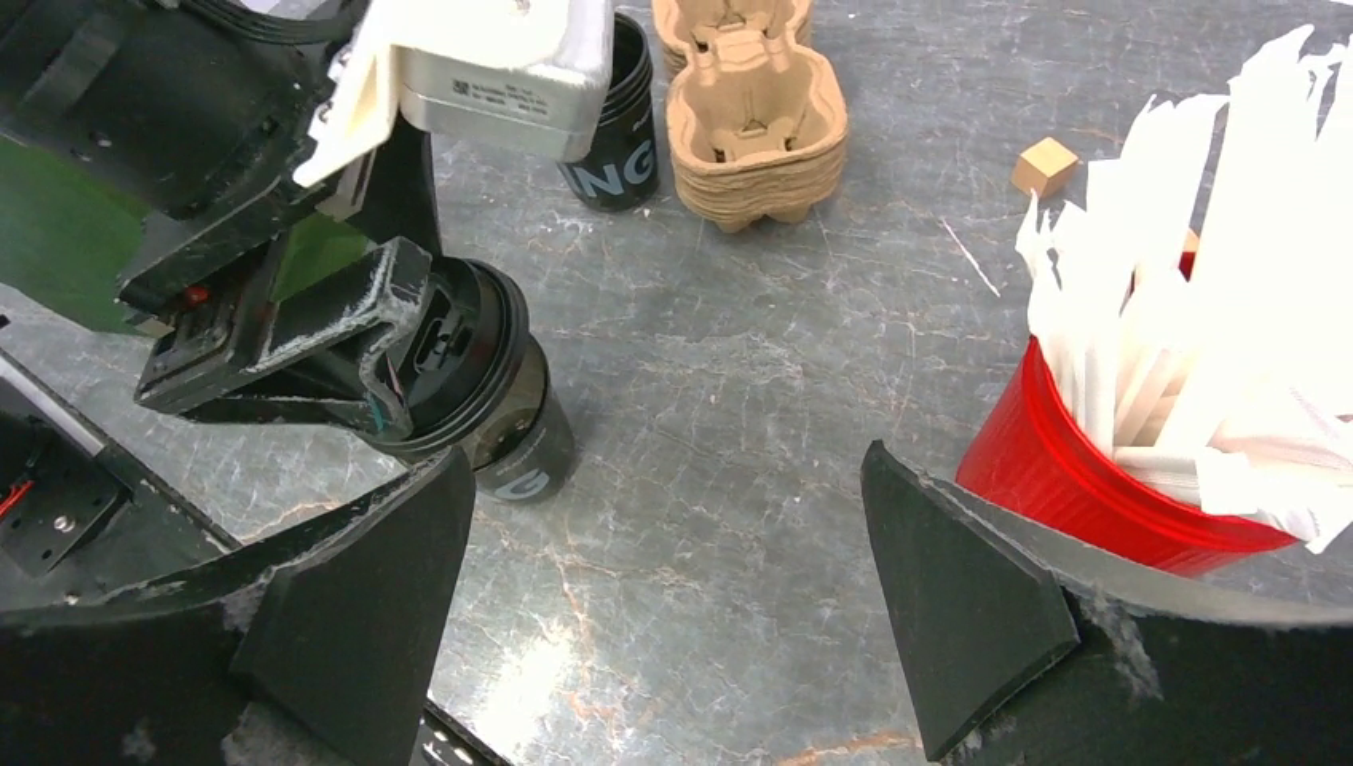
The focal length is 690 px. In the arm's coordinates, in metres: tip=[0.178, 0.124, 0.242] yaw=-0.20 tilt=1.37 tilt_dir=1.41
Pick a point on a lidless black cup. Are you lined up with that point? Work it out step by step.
Lidless black cup: pixel (613, 176)
Going straight down, the gripper lands at: (745, 628)
Error right in the image ≈ -0.071 m
Error up in the image ≈ 0.280 m
Image right, in the arm's axes = (cos(yaw), sin(yaw)) = (cos(-0.20), sin(-0.20)) = (0.980, -0.199)
Image up, in the arm's axes = (-sin(yaw), cos(yaw)) = (0.199, 0.980)
Move = error right * image right + error up * image up = -0.071 * (0.980, -0.199) + 0.280 * (0.199, 0.980) = (-0.014, 0.289) m
Goal = tip + move = (0.178, 0.124) + (-0.014, 0.289) = (0.164, 0.413) m
Length of the move = sqrt((-0.014)^2 + 0.289^2) = 0.289 m
Lined up (within 0.02 m)? 0.289 >= 0.02, so no
